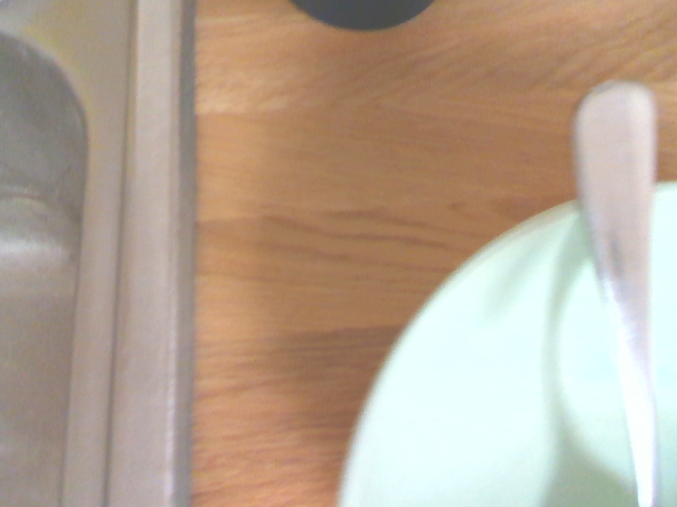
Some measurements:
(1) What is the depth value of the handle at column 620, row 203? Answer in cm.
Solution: roughly 18.9 centimetres
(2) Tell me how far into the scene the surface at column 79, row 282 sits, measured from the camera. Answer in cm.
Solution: roughly 26.6 centimetres
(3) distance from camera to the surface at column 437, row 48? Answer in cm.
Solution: roughly 31.8 centimetres
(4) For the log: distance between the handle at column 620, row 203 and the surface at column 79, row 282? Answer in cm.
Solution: roughly 19.3 centimetres
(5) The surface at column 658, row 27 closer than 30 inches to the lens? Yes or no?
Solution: yes
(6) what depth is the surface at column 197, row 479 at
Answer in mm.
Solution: roughly 247 millimetres
